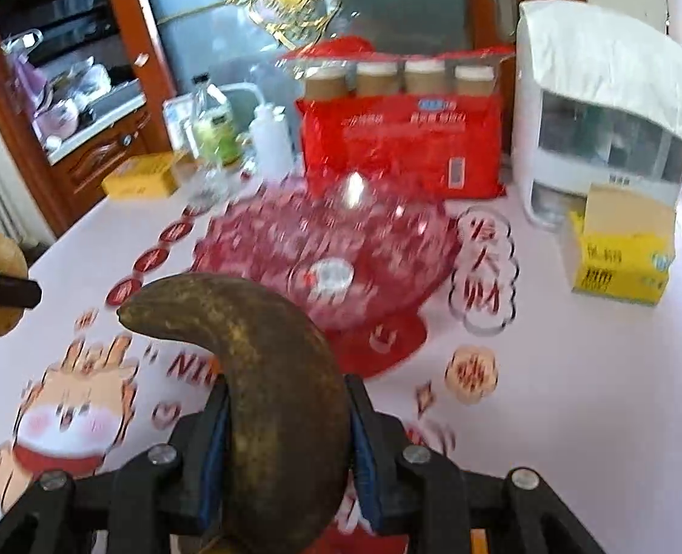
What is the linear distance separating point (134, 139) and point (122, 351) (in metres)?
1.540

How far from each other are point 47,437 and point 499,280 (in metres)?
0.531

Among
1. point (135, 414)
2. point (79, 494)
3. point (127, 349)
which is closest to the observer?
point (79, 494)

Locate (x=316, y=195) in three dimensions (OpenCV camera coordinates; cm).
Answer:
(-3.0, -10.6, 47.5)

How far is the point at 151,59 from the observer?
0.605 meters

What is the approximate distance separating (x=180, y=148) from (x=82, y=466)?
64.1cm

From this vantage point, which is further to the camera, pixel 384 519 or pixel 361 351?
pixel 361 351

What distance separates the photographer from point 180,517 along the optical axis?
0.196 feet

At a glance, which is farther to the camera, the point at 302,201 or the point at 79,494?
the point at 302,201

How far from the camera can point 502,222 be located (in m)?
0.470

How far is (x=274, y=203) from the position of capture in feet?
1.504

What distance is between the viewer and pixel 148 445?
0.915 feet

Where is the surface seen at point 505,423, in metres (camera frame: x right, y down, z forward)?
(0.143, 0.121, 0.275)

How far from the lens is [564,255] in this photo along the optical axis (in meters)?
0.405

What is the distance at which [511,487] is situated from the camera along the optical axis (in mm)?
69

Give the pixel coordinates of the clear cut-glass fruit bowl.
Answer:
(329,258)

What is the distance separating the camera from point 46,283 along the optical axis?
47.7 centimetres

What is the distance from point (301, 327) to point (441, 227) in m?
0.300
